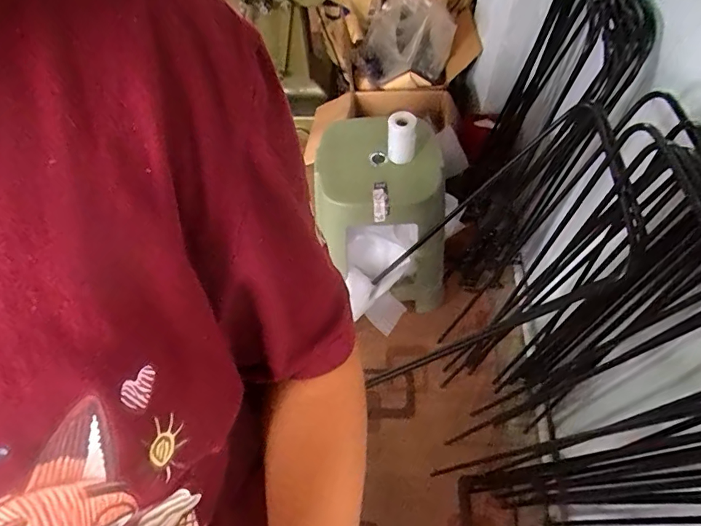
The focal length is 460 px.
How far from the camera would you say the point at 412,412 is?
4.110 feet

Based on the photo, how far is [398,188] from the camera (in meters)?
1.065

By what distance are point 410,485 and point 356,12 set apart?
150.9 cm

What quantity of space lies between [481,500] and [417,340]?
43.1 cm

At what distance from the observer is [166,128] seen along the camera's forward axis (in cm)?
16.5

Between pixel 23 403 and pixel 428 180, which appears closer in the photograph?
pixel 23 403

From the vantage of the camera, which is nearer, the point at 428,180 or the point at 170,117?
the point at 170,117

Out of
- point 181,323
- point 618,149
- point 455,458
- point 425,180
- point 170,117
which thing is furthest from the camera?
point 455,458

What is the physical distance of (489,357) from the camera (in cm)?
129.7

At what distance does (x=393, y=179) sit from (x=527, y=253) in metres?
0.461

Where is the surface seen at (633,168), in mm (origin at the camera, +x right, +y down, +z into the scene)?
(359, -121, 585)

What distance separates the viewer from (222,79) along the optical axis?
0.184 meters

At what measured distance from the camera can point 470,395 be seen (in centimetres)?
122.6

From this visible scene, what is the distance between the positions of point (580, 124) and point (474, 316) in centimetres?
66.0

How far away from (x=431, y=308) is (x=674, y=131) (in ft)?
2.829

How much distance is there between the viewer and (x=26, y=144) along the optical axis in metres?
0.139

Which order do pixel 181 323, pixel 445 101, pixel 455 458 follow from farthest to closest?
pixel 445 101
pixel 455 458
pixel 181 323

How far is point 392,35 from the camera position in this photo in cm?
146.3

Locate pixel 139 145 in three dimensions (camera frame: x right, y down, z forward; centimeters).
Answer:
(-7.3, -4.1, 16.0)

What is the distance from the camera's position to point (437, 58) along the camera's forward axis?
1434mm

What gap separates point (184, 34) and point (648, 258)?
2.402ft

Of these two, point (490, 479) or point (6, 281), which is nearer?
point (6, 281)

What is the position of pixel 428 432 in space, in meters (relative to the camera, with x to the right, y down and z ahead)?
(0.205, 0.446, 1.213)
